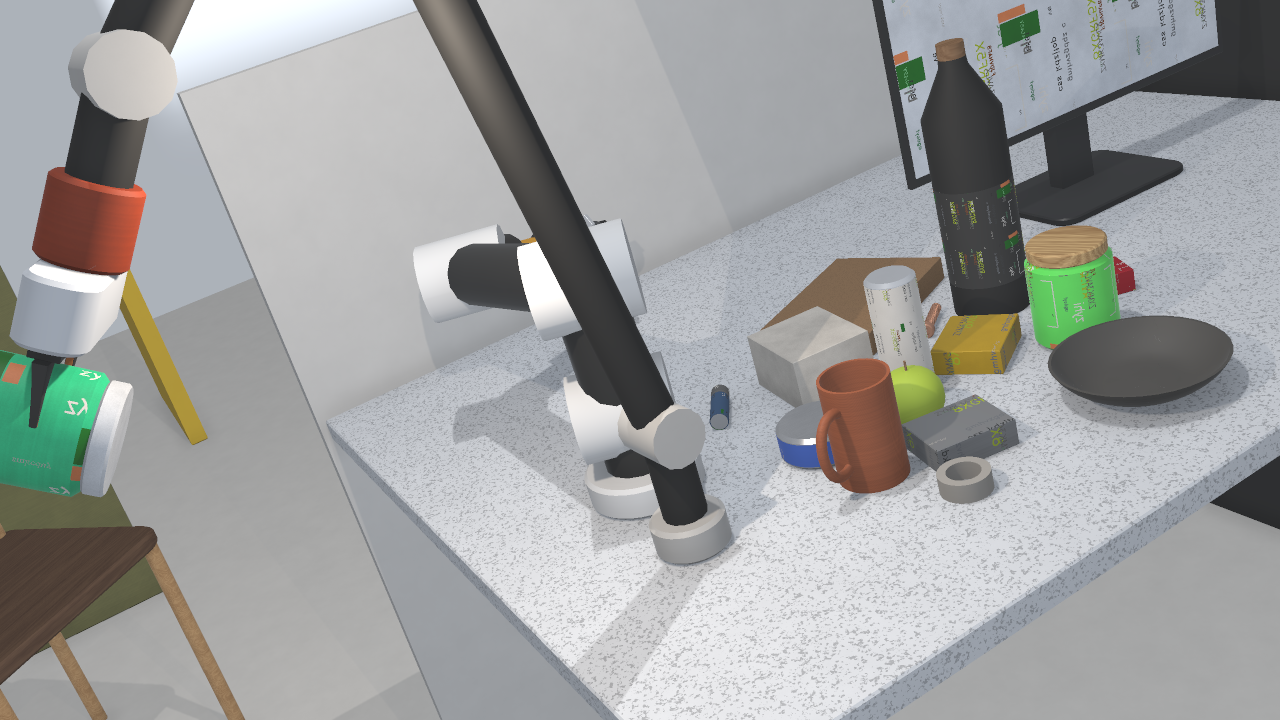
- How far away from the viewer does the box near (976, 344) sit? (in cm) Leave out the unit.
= 133
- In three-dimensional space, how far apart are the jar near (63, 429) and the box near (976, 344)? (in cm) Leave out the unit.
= 89
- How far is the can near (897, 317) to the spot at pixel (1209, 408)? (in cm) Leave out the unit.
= 30
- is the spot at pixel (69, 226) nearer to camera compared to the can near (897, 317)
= Yes.
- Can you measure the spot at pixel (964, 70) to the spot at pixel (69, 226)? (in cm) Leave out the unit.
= 92
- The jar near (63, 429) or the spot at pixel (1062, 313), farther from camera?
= spot at pixel (1062, 313)
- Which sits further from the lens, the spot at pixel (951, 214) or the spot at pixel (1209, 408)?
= spot at pixel (951, 214)
